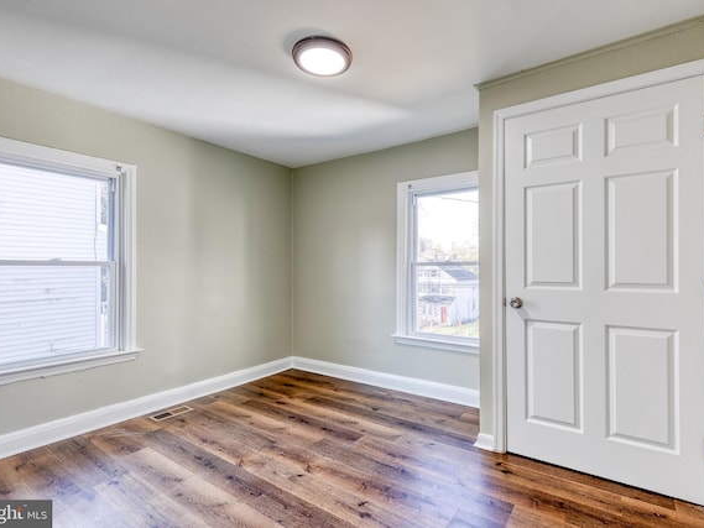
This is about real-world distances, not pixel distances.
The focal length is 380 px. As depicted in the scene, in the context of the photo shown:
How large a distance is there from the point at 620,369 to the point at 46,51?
3.52m

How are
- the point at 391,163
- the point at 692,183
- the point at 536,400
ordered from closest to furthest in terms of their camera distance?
the point at 692,183, the point at 536,400, the point at 391,163

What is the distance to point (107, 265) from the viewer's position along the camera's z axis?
2865 millimetres

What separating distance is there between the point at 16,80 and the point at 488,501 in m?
3.64

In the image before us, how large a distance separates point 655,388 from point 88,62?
11.6 feet

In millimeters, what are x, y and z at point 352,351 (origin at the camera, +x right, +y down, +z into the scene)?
(4, 915, 3910)

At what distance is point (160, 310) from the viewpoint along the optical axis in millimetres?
3169

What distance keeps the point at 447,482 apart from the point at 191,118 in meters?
3.06

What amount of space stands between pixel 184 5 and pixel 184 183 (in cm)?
183

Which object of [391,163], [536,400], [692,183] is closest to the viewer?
[692,183]

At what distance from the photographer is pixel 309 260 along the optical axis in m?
4.27

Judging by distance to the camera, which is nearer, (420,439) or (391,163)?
(420,439)

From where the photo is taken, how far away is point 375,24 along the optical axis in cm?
182

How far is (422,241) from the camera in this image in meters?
3.50

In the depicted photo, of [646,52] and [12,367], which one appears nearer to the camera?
[646,52]

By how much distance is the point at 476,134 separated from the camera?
311 cm

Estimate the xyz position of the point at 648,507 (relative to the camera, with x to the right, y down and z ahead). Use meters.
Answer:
(1.41, 1.16, 1.74)

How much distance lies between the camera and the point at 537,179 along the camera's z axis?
85.4 inches

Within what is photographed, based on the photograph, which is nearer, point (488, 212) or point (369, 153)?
point (488, 212)

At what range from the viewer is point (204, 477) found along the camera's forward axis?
2.10 m

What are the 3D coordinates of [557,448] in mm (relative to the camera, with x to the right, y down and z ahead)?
(1177, 1055, 2113)

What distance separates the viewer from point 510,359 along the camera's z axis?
226 centimetres

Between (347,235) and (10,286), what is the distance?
8.63 ft
